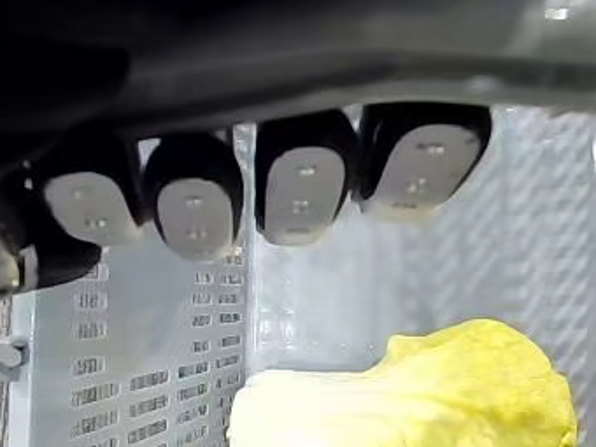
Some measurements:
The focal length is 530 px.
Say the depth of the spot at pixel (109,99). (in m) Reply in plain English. It's 0.061 meters away.
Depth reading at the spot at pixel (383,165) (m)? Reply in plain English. About 0.085 meters.
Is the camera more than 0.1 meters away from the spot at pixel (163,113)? No.
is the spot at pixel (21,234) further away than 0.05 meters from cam Yes.
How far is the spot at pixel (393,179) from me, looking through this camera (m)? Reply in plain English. Depth: 0.088 meters.
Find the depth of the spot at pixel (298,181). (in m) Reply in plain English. Roughly 0.085 meters.
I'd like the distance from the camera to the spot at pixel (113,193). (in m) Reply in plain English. Roughly 0.079 meters from the viewpoint.
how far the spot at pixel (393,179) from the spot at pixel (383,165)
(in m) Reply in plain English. My estimate is 0.004 meters.
